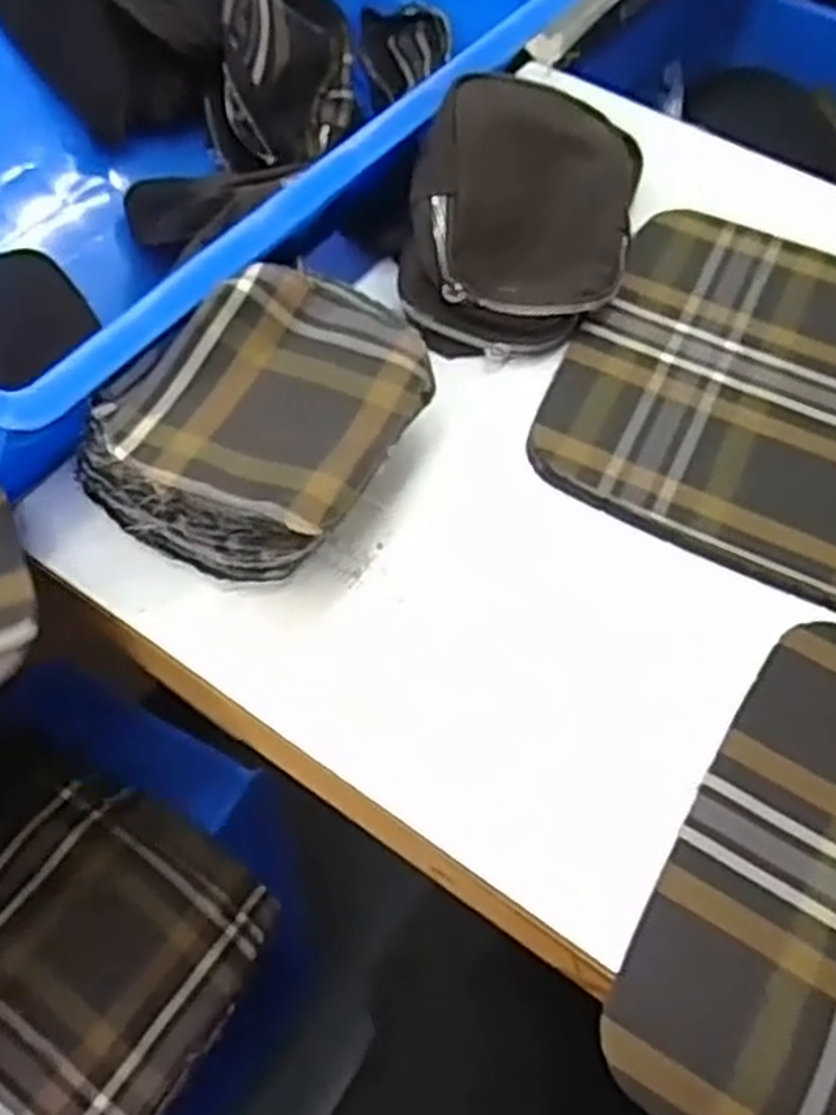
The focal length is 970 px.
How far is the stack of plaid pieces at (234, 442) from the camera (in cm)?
47.9
